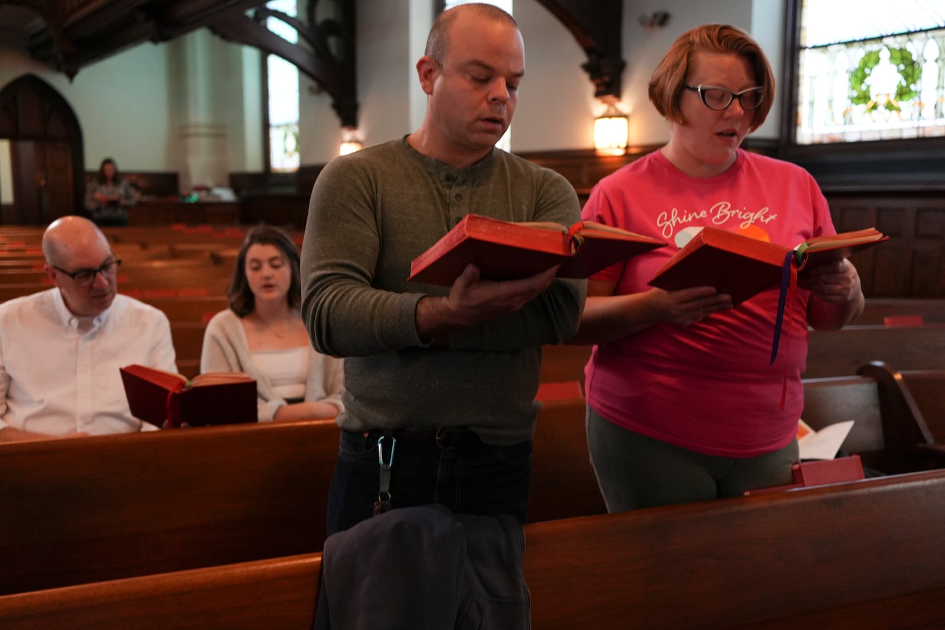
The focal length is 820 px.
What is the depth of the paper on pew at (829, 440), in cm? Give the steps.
Edges: (798, 442), (854, 424)
Actual size ≈ 15.4 cm
Apparent size = √((854 - 798)² + (442 - 424)²) = 59 px
Depth = focal length · actual size / apparent size = 820 · 15.4 / 59 = 214.0 cm
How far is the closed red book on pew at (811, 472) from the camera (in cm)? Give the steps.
Edges: (745, 492), (864, 475)
Actual size ≈ 23.4 cm
Apparent size = √((864 - 745)² + (492 - 475)²) = 120 px
Depth = focal length · actual size / apparent size = 820 · 23.4 / 120 = 159.9 cm
